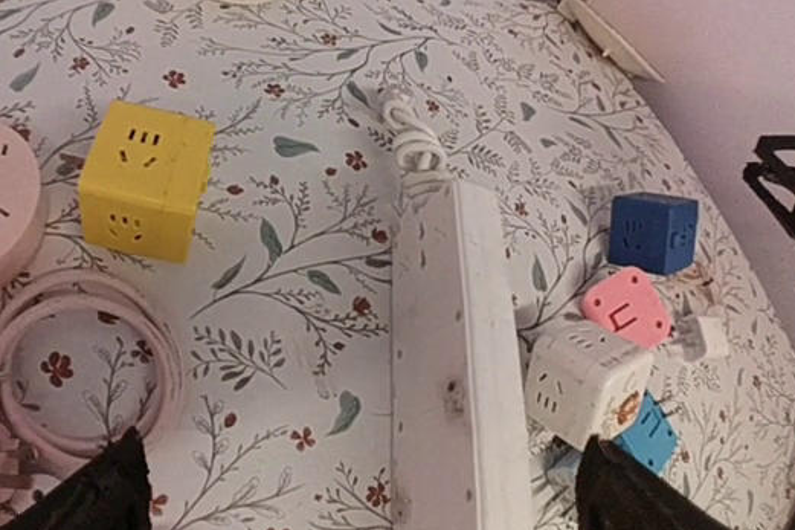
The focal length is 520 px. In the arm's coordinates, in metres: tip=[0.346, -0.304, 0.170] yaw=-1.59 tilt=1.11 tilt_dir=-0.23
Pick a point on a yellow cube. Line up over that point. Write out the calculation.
Yellow cube: at (147, 165)
Going straight down, the gripper lands at: (232, 507)
Gap right in the picture ≈ -0.069 m
Gap up in the picture ≈ 0.141 m
Picture right, in the arm's axes = (cos(yaw), sin(yaw)) = (cos(-1.59), sin(-1.59)) = (-0.019, -1.000)
Picture up, in the arm's axes = (-sin(yaw), cos(yaw)) = (1.000, -0.019)
Move = gap right × picture right + gap up × picture up = -0.069 × (-0.019, -1.000) + 0.141 × (1.000, -0.019) = (0.142, 0.066) m
Goal = tip + move = (0.346, -0.304) + (0.142, 0.066) = (0.488, -0.238) m
Length of the move = √(0.142² + 0.066²) = 0.157 m
Already lined up (within 0.02 m)? 0.157 ≥ 0.02, so no
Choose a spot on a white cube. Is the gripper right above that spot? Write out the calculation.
White cube: at (588, 378)
Going straight down, the gripper lands at: (232, 507)
Gap right in the picture ≈ 0.171 m
Gap up in the picture ≈ 0.063 m
Picture right, in the arm's axes = (cos(yaw), sin(yaw)) = (cos(-1.59), sin(-1.59)) = (-0.019, -1.000)
Picture up, in the arm's axes = (-sin(yaw), cos(yaw)) = (1.000, -0.019)
Move = gap right × picture right + gap up × picture up = 0.171 × (-0.019, -1.000) + 0.063 × (1.000, -0.019) = (0.060, -0.172) m
Goal = tip + move = (0.346, -0.304) + (0.060, -0.172) = (0.406, -0.476) m
Length of the move = √(0.060² + (-0.172)²) = 0.182 m
Lined up (within 0.02 m)? 0.182 ≥ 0.02, so no
